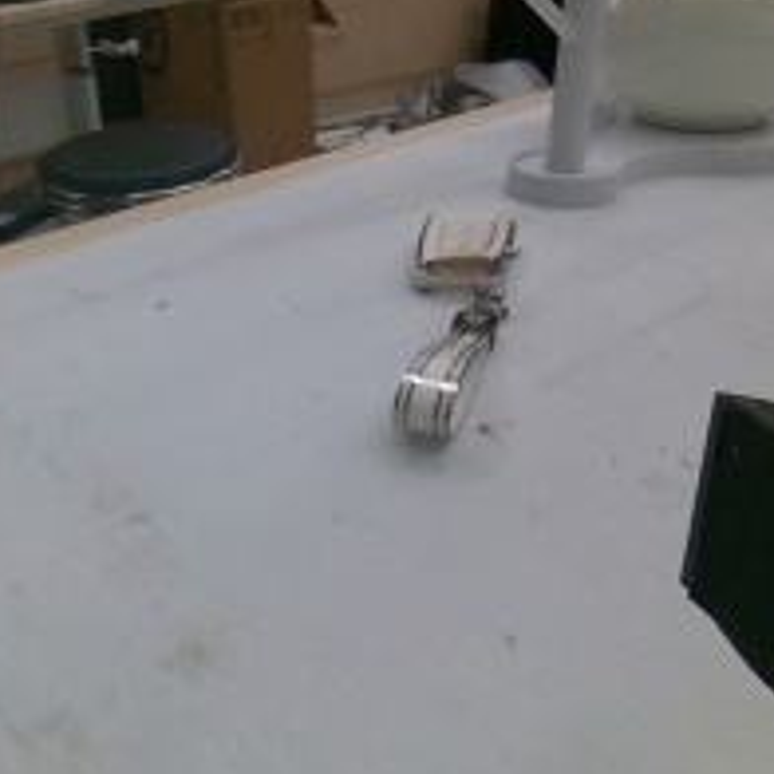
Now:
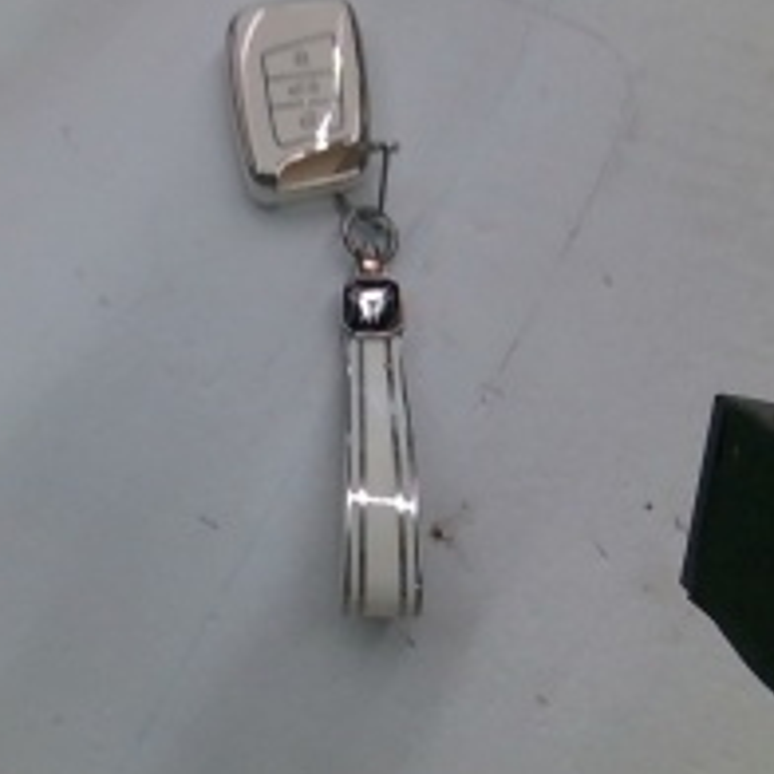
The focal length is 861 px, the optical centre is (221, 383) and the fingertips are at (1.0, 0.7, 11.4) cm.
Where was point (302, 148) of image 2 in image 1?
[455, 252]
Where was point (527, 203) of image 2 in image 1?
[611, 315]
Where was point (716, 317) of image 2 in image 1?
[748, 381]
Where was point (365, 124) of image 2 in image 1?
[503, 256]
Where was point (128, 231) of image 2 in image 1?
[328, 287]
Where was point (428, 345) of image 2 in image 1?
[511, 356]
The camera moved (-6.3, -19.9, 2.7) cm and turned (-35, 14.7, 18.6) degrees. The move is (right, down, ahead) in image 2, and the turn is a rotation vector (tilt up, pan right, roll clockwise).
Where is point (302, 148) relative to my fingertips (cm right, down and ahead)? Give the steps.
Same point in image 1: (455, 252)
Lens distortion: small
With the camera's turn undone = (455, 252) rotated by (35, -14.7, -18.6) degrees = (89, -476)
Shift in y = -476 − 148 = -624 px
Pixels from centre = -476 − 383 = -859 px
Depth = (focal length × move down − pixels from centre × move ahead) ÷ shift = (861 × (-19.9) − (-859) × 2.7) ÷ (-624) = (-17133.9 − (-2319.3)) ÷ (-624) = -14814.6 ÷ (-624) = 23.7 cm
Right of the camera = (x − centre x) × depth ÷ focal length = (302 − 221) × 23.7 ÷ 861 = 2.2 cm
Down from the camera = (y − centre y) × depth ÷ focal length = (148 − 383) × 23.7 ÷ 861 = -6.5 cm
Offset = (right, down, depth) − fingertips = (2.2, -6.5, 23.7) − (1.0, 0.7, 11.4) = (1.2, -7.2, 12.3) cm
If I closed now, would that point be between the fingertips? no
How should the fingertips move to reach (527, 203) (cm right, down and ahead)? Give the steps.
Same point in image 1: (611, 315)
Lens distortion: small
With the camera's turn undone = (611, 315) rotated by (35, -14.7, -18.6) degrees = (296, -414)
Shift in y = -414 − 203 = -617 px
Pixels from centre = -414 − 383 = -797 px
Depth = (focal length × move down − pixels from centre × move ahead) ÷ shift = (861 × (-19.9) − (-797) × 2.7) ÷ (-617) = (-17133.9 − (-2151.9)) ÷ (-617) = -14982 ÷ (-617) = 24.3 cm
Right of the camera = (x − centre x) × depth ÷ focal length = (527 − 221) × 24.3 ÷ 861 = 8.6 cm
Down from the camera = (y − centre y) × depth ÷ focal length = (203 − 383) × 24.3 ÷ 861 = -5.1 cm
Offset = (right, down, depth) − fingertips = (8.6, -5.1, 24.3) − (1.0, 0.7, 11.4) = (7.6, -5.8, 12.9) cm
If I closed now, would that point be between the fingertips? no
